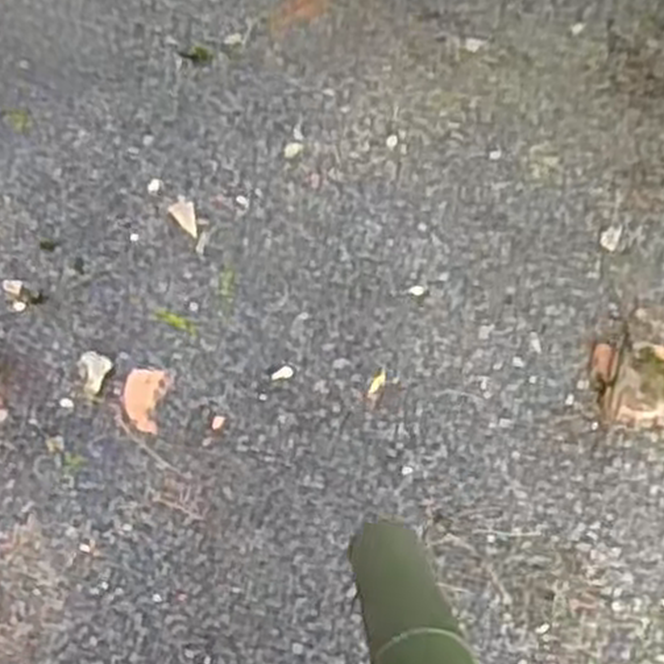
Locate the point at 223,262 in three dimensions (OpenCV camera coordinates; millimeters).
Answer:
(-216, -133, 1923)

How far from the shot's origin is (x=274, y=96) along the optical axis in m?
2.239

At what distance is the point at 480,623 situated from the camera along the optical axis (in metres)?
1.513

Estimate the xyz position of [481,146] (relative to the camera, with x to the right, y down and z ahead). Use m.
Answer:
(0.300, -0.377, 2.165)

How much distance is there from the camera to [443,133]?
7.164 ft

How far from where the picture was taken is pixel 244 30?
240.5 centimetres

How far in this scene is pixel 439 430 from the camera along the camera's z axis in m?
1.731

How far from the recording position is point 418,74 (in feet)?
7.536

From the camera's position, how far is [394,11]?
2463 millimetres

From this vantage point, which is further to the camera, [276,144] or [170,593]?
[276,144]

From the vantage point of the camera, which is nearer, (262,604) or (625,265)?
(262,604)

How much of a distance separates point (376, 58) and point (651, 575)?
4.316ft

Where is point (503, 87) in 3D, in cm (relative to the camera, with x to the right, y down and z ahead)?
(36.1, -52.3, 228.9)

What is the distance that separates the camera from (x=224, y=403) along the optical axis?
5.687 feet

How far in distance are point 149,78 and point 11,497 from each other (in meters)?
1.098

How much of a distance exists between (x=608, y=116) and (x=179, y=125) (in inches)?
36.04

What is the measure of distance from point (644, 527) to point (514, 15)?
132.9cm

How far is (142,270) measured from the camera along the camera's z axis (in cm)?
191.2

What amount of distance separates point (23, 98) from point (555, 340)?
50.17 inches

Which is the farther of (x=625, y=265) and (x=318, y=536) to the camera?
(x=625, y=265)

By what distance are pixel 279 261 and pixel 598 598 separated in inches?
33.33
